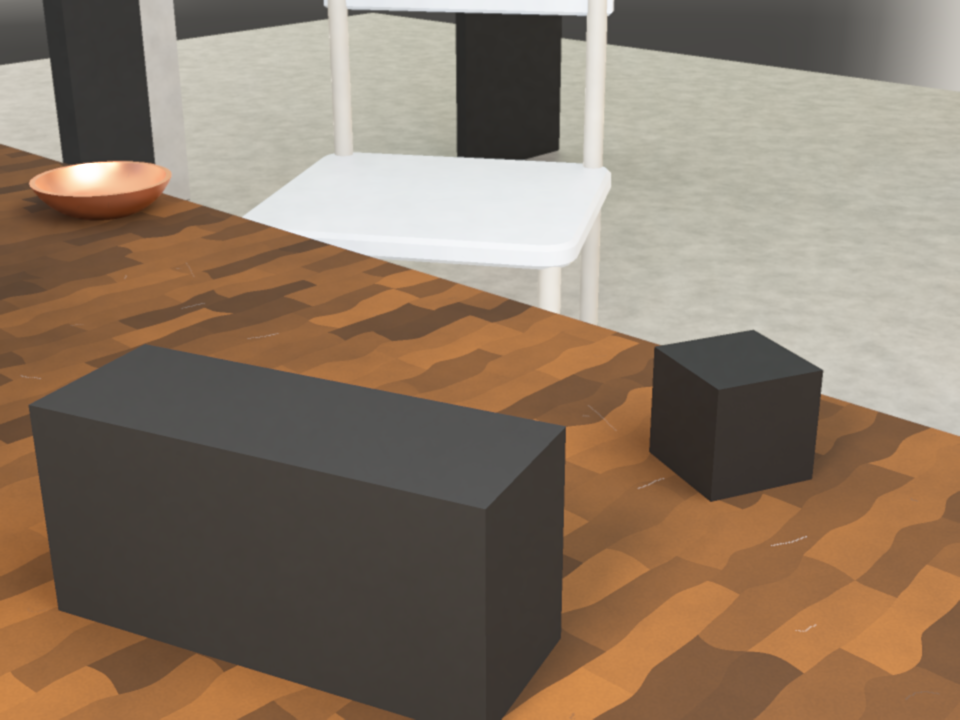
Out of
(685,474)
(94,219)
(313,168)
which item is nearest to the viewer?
(685,474)

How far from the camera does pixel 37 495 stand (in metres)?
0.437

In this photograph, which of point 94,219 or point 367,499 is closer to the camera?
point 367,499

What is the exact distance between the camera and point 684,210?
11.072 ft

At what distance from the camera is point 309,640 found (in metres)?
0.334

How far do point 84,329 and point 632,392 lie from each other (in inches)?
9.55

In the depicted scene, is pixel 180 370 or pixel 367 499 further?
pixel 180 370

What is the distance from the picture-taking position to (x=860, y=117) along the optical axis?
4.402 meters

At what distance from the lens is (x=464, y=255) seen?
1.595 meters

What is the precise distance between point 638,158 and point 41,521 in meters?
3.577

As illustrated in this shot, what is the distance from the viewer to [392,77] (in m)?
5.103

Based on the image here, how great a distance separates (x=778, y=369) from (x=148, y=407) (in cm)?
20.3

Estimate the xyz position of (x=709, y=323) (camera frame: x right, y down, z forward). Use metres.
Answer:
(0.456, -0.073, 2.625)

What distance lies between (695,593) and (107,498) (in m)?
0.166

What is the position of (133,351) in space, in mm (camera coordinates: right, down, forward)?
(-101, -2, 384)

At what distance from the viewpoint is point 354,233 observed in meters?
1.624

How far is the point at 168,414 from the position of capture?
34.3 centimetres
